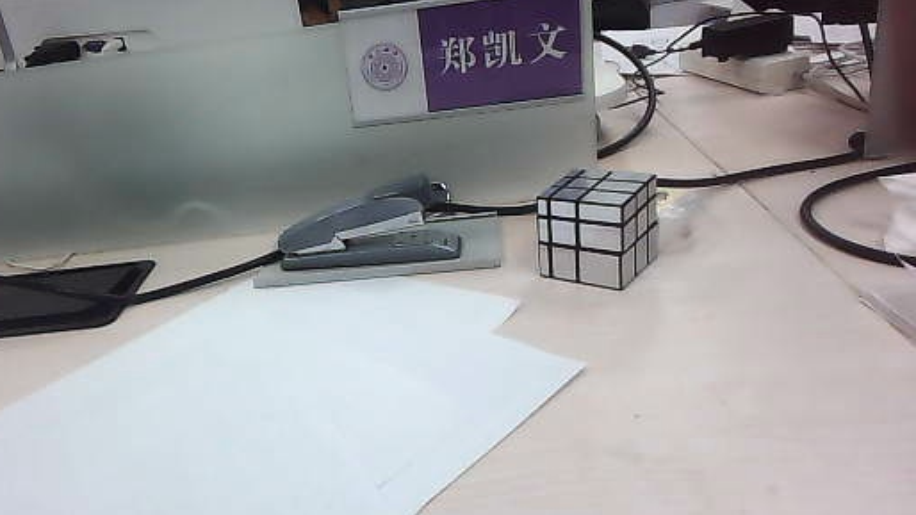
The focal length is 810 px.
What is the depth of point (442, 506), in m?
0.36
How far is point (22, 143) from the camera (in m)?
0.69
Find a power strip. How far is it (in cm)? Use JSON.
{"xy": [779, 72], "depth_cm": 83.9}
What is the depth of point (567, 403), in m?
0.41
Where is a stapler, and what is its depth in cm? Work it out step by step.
Position in the image: (378, 227)
Opposite edges: (366, 195), (371, 264)
Apparent size = sqrt((371 - 366)^2 + (264 - 195)^2) = 69 px
True size: about 5.1 cm
Distance = focal length * true size / apparent size = 810 * 5.1 / 69 = 59.9 cm
